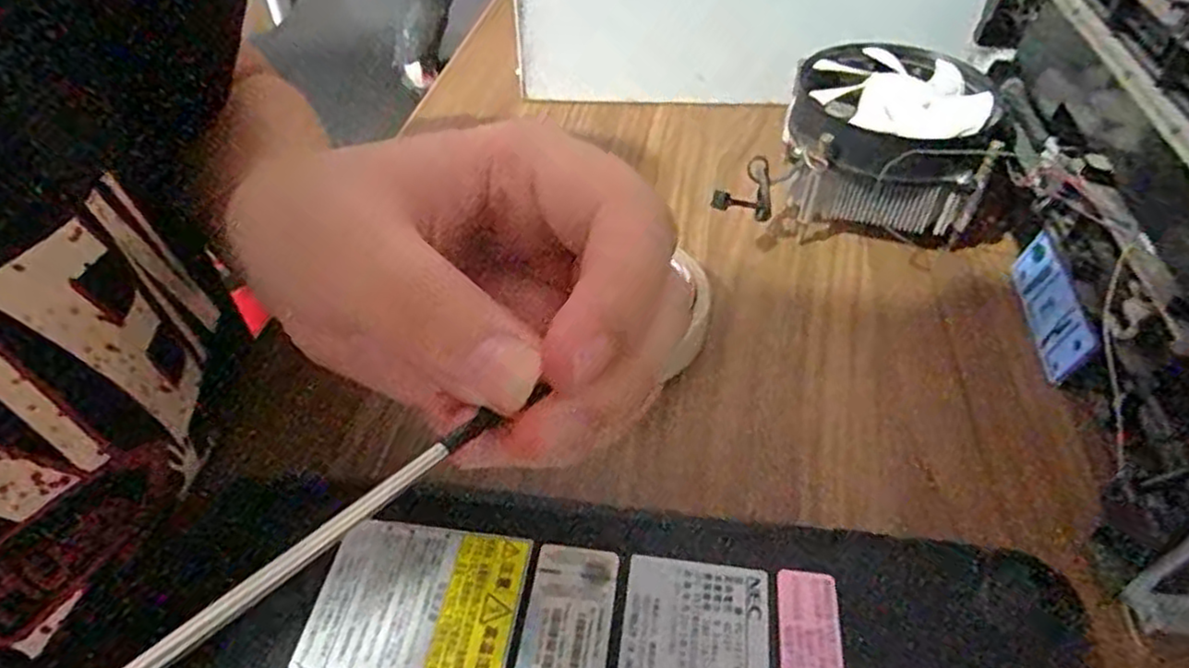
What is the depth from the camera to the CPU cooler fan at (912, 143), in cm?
36.3
